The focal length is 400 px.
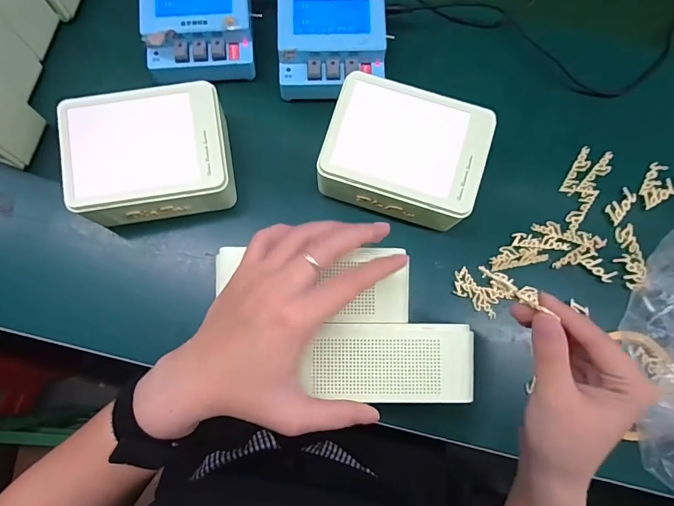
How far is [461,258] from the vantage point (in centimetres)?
39.7

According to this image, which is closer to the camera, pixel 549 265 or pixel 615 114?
pixel 549 265

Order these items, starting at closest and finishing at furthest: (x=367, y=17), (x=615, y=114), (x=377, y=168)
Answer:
1. (x=377, y=168)
2. (x=367, y=17)
3. (x=615, y=114)

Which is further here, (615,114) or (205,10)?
(615,114)

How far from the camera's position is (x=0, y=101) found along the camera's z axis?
354 mm

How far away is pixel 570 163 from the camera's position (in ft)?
1.392

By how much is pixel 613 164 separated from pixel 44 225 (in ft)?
1.874

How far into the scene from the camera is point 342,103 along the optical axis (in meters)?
0.370

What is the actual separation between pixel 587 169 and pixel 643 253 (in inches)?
3.82

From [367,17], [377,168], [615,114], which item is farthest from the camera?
[615,114]

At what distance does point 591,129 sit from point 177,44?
0.421 metres

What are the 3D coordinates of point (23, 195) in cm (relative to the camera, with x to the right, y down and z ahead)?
(-31.3, -5.6, 38.9)

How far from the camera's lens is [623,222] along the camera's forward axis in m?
0.408

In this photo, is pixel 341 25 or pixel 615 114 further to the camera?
pixel 615 114

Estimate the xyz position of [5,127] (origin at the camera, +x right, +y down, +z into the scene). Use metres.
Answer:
(-0.302, -0.112, 0.359)

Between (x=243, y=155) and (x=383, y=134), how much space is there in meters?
0.142

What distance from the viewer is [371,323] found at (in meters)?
0.276

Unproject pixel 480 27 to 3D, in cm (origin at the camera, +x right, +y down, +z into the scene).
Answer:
(15.1, -23.6, 45.4)

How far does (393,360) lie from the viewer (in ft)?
0.901

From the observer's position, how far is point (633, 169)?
426 mm

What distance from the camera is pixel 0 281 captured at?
369 millimetres

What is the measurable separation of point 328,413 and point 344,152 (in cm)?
22.6

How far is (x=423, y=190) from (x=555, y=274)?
15.8cm
